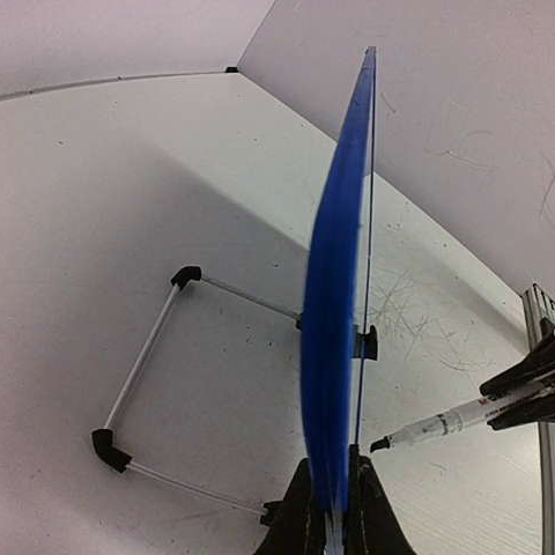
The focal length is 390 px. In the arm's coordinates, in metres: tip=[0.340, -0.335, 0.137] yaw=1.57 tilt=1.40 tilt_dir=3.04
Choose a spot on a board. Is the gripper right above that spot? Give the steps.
Board: at (337, 289)
Where the gripper would land: (203, 547)
Offset right in the image ≈ -0.033 m, after correcting for the viewing angle (in raw pixels, the point is right of the landing spot)
Offset up in the image ≈ -0.004 m
Image right, in the arm's axes = (cos(yaw), sin(yaw)) = (cos(1.57), sin(1.57)) = (0.001, 1.000)
Image up, in the arm's axes = (-sin(yaw), cos(yaw)) = (-1.000, 0.001)
Move = offset right × image right + offset up × image up = -0.033 × (0.001, 1.000) + (-0.004) × (-1.000, 0.001) = (0.004, -0.033) m
Goal = tip + move = (0.340, -0.335) + (0.004, -0.033) = (0.344, -0.368) m
Distance to move = √(0.004² + (-0.033)²) = 0.033 m
Lined up (within 0.02 m)? 0.033 ≥ 0.02, so no
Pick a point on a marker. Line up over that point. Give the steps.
Marker: at (441, 428)
Where the gripper would land: (203, 547)
Offset right in the image ≈ 0.048 m
Offset up in the image ≈ 0.029 m
Image right, in the arm's axes = (cos(yaw), sin(yaw)) = (cos(1.57), sin(1.57)) = (0.001, 1.000)
Image up, in the arm's axes = (-sin(yaw), cos(yaw)) = (-1.000, 0.001)
Move = offset right × image right + offset up × image up = 0.048 × (0.001, 1.000) + 0.029 × (-1.000, 0.001) = (-0.029, 0.048) m
Goal = tip + move = (0.340, -0.335) + (-0.029, 0.048) = (0.311, -0.287) m
Distance to move = √((-0.029)² + 0.048²) = 0.056 m
Lined up already (within 0.02 m)? 0.056 ≥ 0.02, so no
